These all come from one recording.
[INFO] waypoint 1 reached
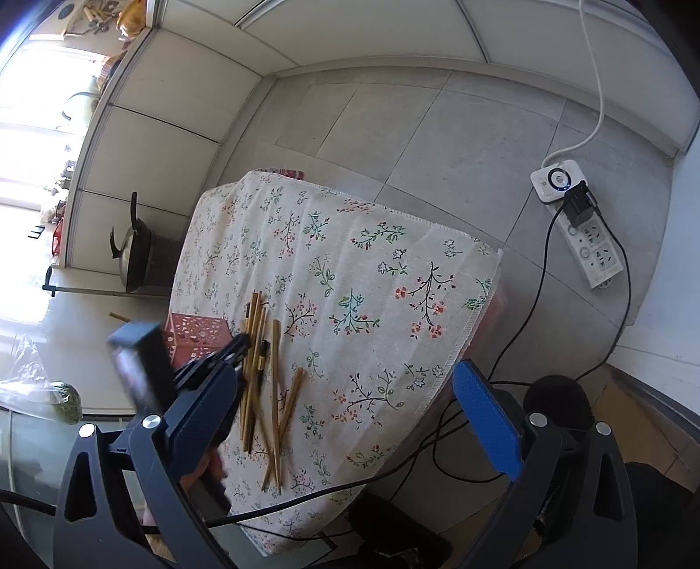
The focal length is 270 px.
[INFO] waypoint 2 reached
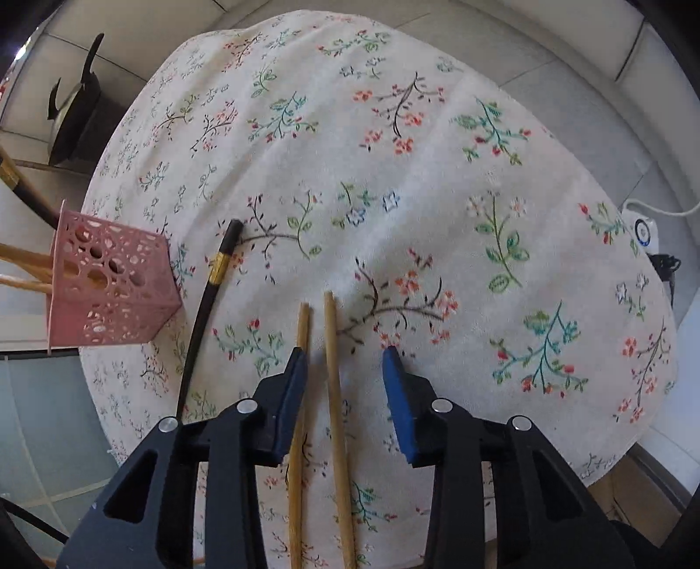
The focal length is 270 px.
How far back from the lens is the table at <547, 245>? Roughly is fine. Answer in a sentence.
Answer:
The table at <547, 245> appears at a camera distance of 4 inches.
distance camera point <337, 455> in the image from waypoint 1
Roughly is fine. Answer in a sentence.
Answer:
From the look of it, point <337, 455> in the image from waypoint 1 is 10 inches from the camera.
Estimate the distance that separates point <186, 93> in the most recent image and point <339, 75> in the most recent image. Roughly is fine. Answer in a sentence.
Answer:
The actual distance between point <186, 93> in the most recent image and point <339, 75> in the most recent image is close to 7 inches.
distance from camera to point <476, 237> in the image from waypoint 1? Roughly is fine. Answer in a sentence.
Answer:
From the look of it, point <476, 237> in the image from waypoint 1 is 17 inches from the camera.
